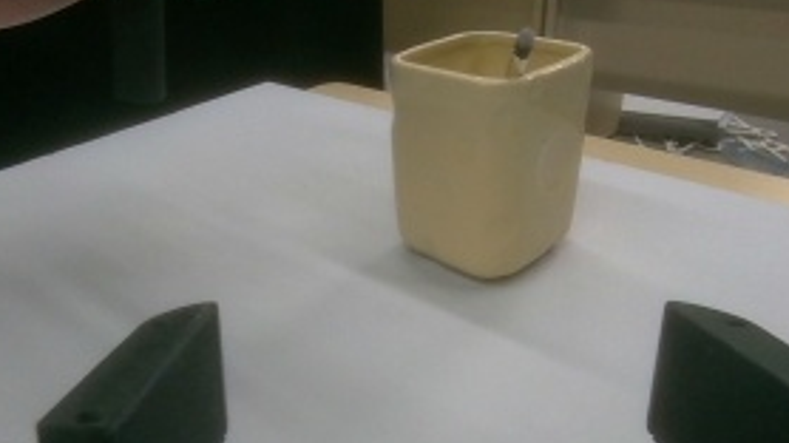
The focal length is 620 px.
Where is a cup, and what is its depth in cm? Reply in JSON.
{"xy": [489, 115], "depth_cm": 27.9}
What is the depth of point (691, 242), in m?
0.358
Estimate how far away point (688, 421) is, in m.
0.091
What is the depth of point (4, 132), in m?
0.717
